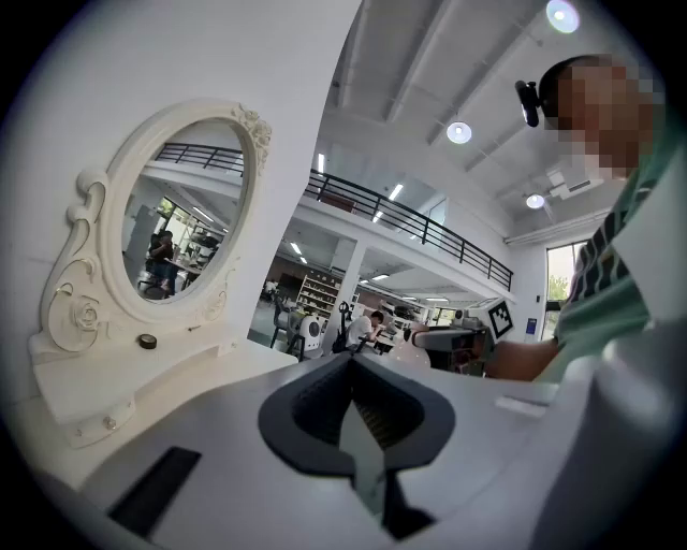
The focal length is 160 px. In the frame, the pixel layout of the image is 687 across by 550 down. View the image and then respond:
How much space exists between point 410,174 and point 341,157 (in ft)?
6.882

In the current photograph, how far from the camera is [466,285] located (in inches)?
145.73

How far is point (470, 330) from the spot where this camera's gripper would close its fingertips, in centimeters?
23.9

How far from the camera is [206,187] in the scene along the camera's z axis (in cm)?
280.6

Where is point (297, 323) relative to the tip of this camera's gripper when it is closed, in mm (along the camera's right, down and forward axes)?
(-588, 545, 1737)

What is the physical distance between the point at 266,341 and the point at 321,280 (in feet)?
11.452

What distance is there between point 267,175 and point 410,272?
4.066 metres

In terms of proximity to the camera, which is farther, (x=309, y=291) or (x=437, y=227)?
(x=309, y=291)

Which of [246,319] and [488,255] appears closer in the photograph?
[246,319]

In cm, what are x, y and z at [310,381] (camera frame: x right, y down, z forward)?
(-1.7, 5.2, 6.8)

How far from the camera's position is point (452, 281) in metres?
3.693

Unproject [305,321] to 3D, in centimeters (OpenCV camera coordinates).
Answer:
(-48.4, 56.6, 184.0)

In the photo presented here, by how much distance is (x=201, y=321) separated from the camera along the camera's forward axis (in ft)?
1.651

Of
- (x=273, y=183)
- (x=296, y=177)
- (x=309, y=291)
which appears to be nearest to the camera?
(x=273, y=183)

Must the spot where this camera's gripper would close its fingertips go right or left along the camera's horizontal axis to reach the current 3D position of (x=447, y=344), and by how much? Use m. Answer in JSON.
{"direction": "right", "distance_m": 0.152}

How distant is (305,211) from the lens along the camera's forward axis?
3275 millimetres

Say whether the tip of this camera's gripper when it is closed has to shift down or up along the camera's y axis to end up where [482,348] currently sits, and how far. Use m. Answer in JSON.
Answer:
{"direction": "down", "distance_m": 0.072}

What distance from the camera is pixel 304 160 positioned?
1.007 m

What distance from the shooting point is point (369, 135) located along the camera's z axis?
3.743 metres

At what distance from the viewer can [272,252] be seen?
1194mm

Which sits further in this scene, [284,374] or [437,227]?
[437,227]

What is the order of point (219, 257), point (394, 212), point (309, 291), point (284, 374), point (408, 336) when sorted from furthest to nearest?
1. point (309, 291)
2. point (394, 212)
3. point (219, 257)
4. point (408, 336)
5. point (284, 374)

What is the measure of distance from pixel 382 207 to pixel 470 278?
2.998 m

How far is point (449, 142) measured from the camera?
340.5 cm

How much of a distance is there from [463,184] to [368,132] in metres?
3.260

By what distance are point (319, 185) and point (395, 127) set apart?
2.872 metres

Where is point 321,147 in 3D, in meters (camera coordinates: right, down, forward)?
(-0.742, -3.757, 4.086)
